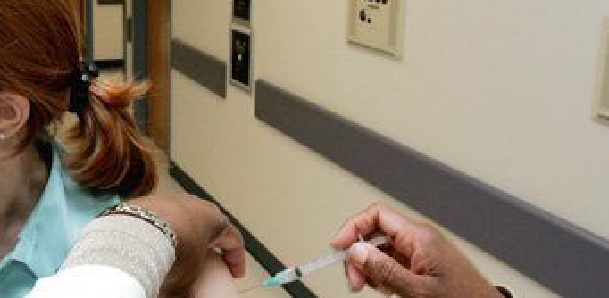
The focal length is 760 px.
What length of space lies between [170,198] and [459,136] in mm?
1406

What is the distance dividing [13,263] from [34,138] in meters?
0.25

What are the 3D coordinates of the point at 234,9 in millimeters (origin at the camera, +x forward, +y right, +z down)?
(3778, -346, -690)

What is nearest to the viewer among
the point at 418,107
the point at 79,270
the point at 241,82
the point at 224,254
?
the point at 79,270

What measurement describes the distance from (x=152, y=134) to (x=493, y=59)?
375 centimetres

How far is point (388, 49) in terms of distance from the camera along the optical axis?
2.56 metres

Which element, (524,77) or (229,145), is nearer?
(524,77)

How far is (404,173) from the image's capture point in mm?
2489

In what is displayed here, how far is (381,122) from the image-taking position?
2661 millimetres

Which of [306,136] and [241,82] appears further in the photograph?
[241,82]

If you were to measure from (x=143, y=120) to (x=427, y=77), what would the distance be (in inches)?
137

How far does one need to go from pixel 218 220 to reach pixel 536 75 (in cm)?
118

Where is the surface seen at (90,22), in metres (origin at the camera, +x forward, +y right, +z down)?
(7.82, -2.21, -1.31)

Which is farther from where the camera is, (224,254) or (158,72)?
(158,72)

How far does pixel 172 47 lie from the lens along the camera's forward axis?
184 inches

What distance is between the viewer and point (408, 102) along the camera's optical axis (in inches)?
98.8

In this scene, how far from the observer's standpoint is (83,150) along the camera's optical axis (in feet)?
4.30

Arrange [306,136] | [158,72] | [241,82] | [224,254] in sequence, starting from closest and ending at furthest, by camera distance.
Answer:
[224,254]
[306,136]
[241,82]
[158,72]

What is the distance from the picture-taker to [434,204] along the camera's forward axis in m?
2.36

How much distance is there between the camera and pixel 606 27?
5.87 feet

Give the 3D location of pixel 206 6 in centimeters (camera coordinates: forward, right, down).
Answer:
(417, -54, -78)

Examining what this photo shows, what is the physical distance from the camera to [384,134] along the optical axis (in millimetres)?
2647

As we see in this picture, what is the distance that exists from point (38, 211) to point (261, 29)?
2405 millimetres
